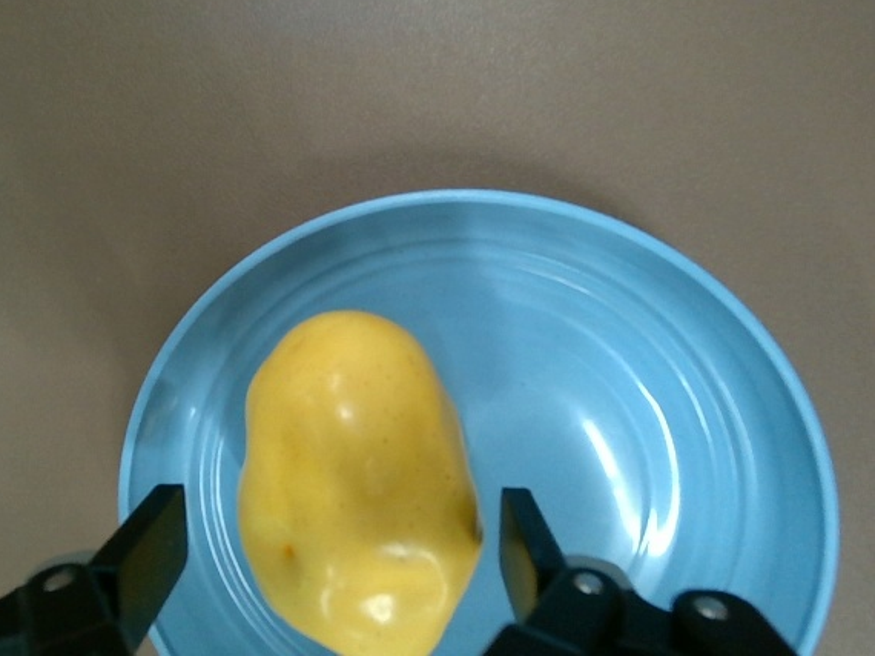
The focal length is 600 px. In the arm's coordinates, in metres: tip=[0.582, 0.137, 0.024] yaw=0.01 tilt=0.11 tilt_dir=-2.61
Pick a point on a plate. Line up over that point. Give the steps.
Plate: at (617, 386)
Spot straight below the gripper: (348, 506)
Error right in the image ≈ 0.076 m
Error up in the image ≈ 0.029 m
Image right, in the arm's axes = (cos(yaw), sin(yaw)) = (cos(0.01), sin(0.01)) = (1.000, 0.010)
Image up, in the arm's axes = (-sin(yaw), cos(yaw)) = (-0.010, 1.000)
Move = error right × image right + error up × image up = 0.076 × (1.000, 0.010) + 0.029 × (-0.010, 1.000) = (0.076, 0.030) m
Target = tip + move = (0.582, 0.137) + (0.076, 0.030) = (0.658, 0.167) m
Distance to move = √(0.076² + 0.030²) = 0.082 m
Lined up to begin with (within 0.02 m)? 0.082 ≥ 0.02, so no
